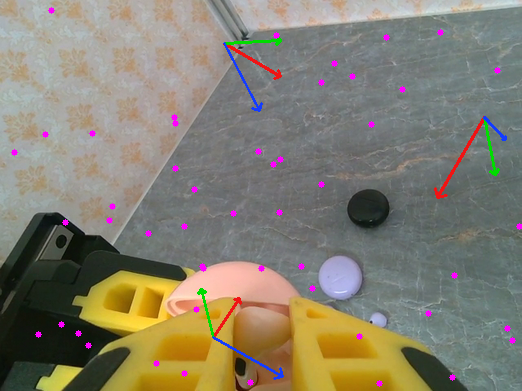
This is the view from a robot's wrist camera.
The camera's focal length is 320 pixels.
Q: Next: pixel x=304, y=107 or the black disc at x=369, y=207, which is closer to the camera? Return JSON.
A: {"value": "black disc at x=369, y=207"}
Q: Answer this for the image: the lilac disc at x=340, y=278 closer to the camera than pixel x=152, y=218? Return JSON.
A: {"value": true}
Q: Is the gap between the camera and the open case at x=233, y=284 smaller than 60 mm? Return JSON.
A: {"value": false}
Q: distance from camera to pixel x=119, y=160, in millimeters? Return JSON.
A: {"value_mm": 679}
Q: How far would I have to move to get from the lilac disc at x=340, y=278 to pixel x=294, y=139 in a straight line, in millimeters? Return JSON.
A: {"value_mm": 247}
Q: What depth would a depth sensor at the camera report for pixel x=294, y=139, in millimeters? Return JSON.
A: {"value_mm": 518}
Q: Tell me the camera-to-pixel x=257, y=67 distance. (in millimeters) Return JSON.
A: {"value_mm": 674}
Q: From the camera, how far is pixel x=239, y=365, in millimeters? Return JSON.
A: {"value_mm": 87}
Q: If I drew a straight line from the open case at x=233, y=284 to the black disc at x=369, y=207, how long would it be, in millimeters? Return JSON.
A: {"value_mm": 310}
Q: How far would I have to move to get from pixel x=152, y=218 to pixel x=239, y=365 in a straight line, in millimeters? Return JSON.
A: {"value_mm": 556}
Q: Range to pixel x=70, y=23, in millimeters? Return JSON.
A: {"value_mm": 553}
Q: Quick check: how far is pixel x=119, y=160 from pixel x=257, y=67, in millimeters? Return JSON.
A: {"value_mm": 354}
